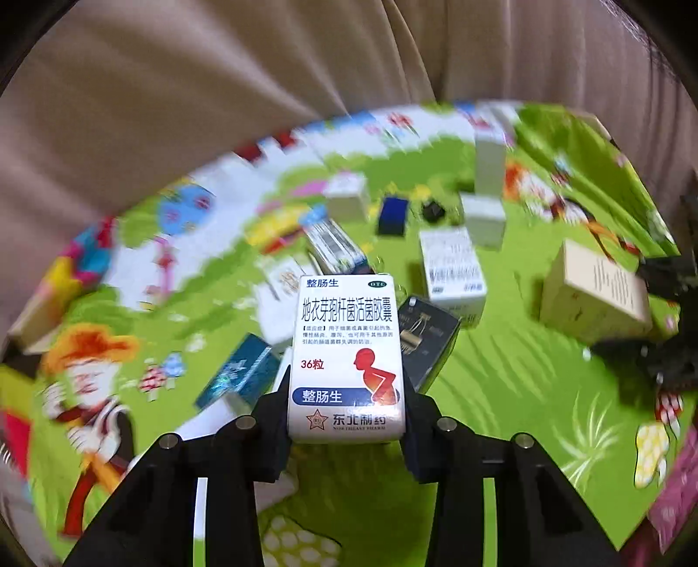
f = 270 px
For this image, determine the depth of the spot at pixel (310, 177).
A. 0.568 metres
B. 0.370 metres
B
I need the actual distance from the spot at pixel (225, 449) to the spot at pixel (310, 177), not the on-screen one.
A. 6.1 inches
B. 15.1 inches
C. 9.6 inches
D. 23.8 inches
B
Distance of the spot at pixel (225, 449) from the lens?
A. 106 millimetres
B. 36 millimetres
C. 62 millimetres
C
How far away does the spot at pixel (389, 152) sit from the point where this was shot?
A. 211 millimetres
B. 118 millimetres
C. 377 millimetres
C
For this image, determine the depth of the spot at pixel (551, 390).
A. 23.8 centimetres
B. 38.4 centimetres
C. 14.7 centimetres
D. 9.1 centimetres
C
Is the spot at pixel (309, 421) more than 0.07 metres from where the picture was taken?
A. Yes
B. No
A
